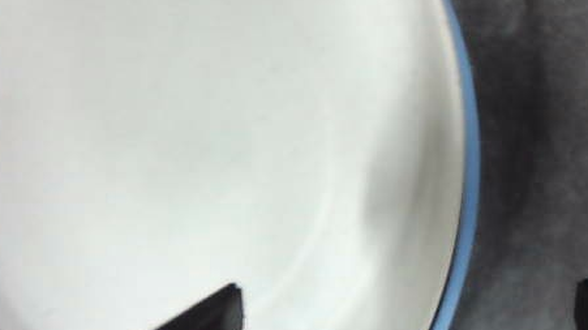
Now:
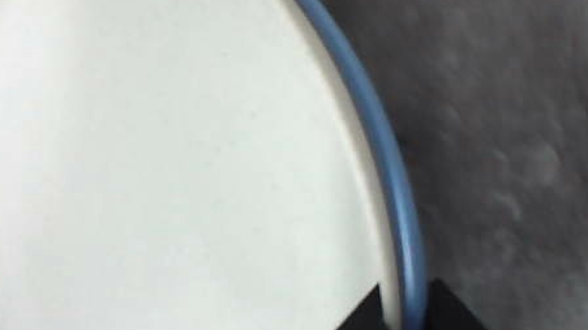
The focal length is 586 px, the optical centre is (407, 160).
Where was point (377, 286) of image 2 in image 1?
moved
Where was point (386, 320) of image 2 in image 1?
on the gripper
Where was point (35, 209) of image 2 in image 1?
out of view
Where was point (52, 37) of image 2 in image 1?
out of view
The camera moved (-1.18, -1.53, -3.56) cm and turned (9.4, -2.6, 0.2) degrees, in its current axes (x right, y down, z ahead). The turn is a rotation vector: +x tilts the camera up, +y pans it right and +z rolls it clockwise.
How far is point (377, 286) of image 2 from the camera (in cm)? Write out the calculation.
Match in image 1: it moved, so can't triangulate
Depth by eye: about 11.6 cm
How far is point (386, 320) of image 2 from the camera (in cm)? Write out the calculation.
Match in image 1: it moves with the camera, so can't triangulate
Depth by eye: about 10.4 cm
